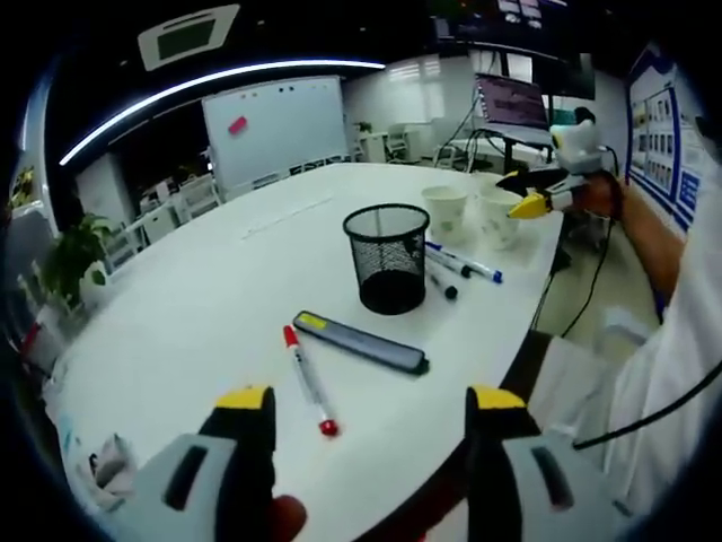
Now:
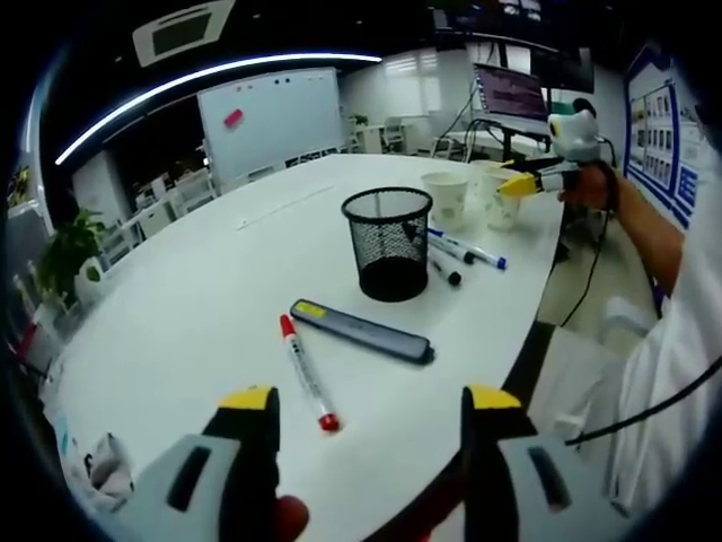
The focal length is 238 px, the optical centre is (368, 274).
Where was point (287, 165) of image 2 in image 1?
[291, 173]
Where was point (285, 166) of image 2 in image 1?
[290, 174]
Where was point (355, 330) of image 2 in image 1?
[355, 341]
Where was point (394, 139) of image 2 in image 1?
[397, 146]
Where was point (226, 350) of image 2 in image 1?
[231, 358]
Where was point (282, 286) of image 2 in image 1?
[285, 297]
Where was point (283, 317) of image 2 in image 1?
[287, 328]
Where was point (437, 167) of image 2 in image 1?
[437, 180]
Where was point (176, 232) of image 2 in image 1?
[180, 238]
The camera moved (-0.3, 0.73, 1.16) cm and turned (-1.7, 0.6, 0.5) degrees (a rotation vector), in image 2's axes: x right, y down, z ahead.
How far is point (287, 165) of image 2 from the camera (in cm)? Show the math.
Match in image 1: (291, 173)
Lens distortion: too large to triangulate
Depth by eye ≈ 128.8 cm
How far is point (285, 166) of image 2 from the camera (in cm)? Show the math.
Match in image 1: (290, 174)
Lens distortion: too large to triangulate
Depth by eye ≈ 128.7 cm
